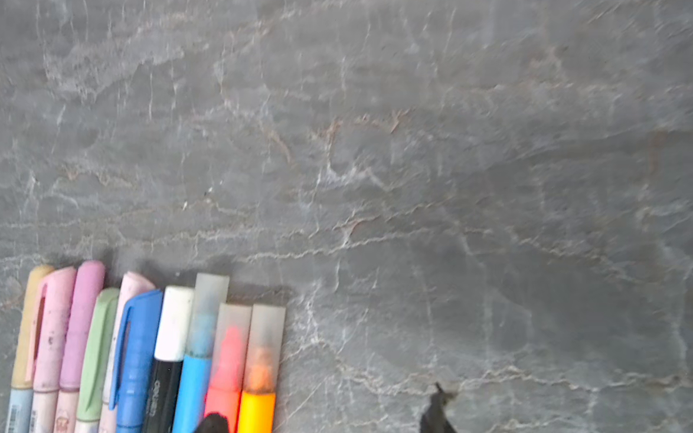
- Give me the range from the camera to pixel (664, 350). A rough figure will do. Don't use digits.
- seven inches
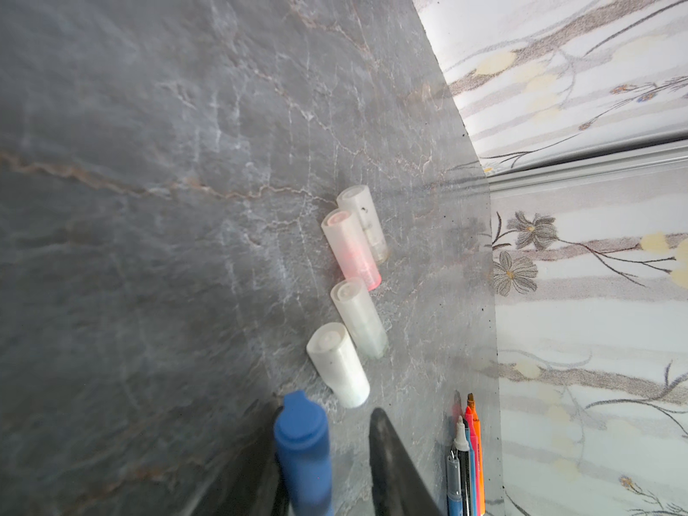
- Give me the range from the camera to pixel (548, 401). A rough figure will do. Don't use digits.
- twenty-six inches
